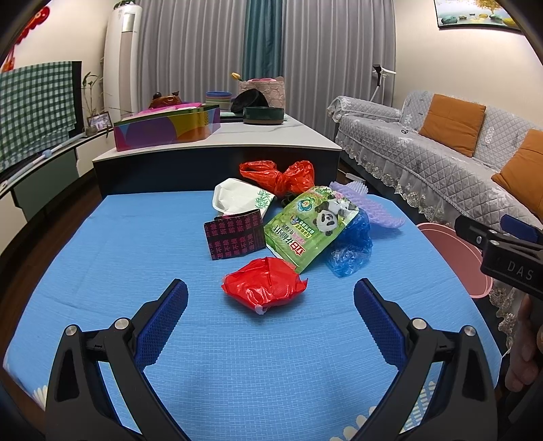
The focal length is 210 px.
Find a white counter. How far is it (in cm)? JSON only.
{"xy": [217, 142], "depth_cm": 38.6}
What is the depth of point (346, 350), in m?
0.163
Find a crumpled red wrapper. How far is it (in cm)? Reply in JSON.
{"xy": [263, 287], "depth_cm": 19.2}
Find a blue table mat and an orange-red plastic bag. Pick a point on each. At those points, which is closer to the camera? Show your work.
Blue table mat: pixel (102, 258), depth ≈ 23.8 cm
Orange-red plastic bag: pixel (278, 175), depth ≈ 35.8 cm
Compare the depths: 23.8 < 35.8
Closer: blue table mat
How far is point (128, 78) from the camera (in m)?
1.235
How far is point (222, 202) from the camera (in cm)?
31.3
